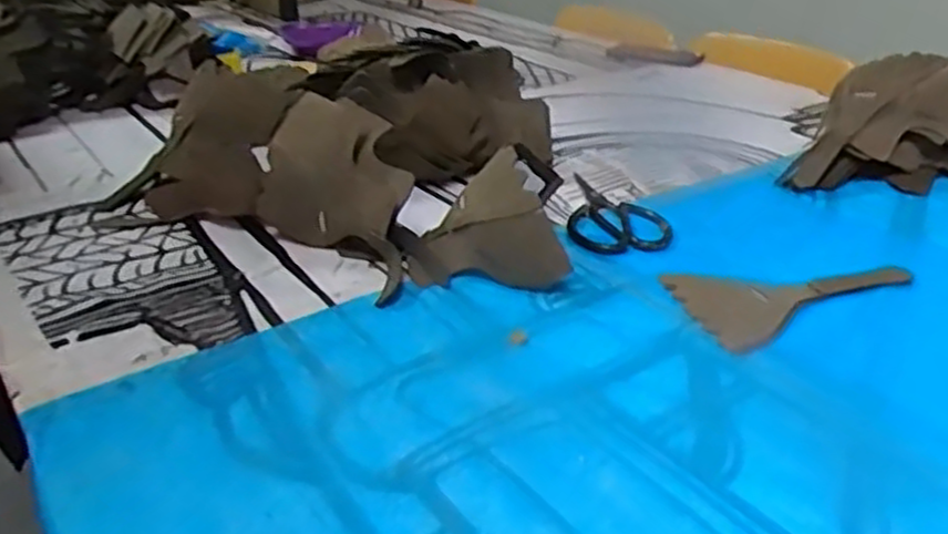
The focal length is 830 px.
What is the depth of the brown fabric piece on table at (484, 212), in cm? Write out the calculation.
Edges: (408, 273), (542, 205)
Physical size ≈ 13.3 cm
Size in the image = sqrt((542 - 408)^2 + (273 - 205)^2) = 150 px
Depth = focal length * physical size / size in the image = 830 * 13.3 / 150 = 73.6 cm
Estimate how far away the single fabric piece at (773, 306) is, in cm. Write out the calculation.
Edges: (660, 284), (913, 276)
Physical size ≈ 21.7 cm
Size in the image = sqrt((913 - 660)^2 + (284 - 276)^2) = 253 px
Depth = focal length * physical size / size in the image = 830 * 21.7 / 253 = 71.2 cm
